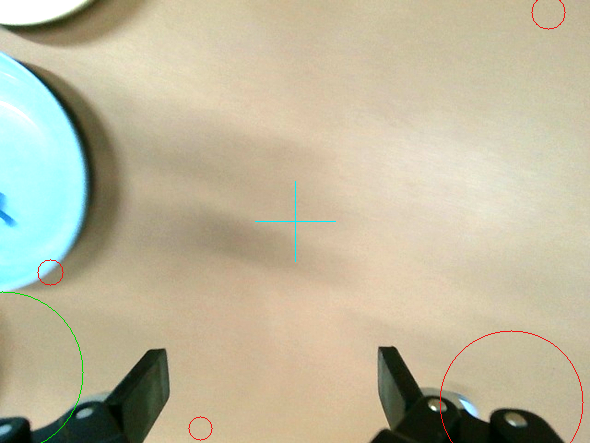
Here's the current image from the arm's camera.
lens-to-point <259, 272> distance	30 centimeters
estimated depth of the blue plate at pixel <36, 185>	30 centimeters
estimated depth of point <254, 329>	31 centimeters
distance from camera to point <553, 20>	25 centimeters
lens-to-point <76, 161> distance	29 centimeters
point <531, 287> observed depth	29 centimeters
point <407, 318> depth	30 centimeters
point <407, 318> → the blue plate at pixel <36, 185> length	33 centimeters
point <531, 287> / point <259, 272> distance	22 centimeters
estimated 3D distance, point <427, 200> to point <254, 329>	18 centimeters
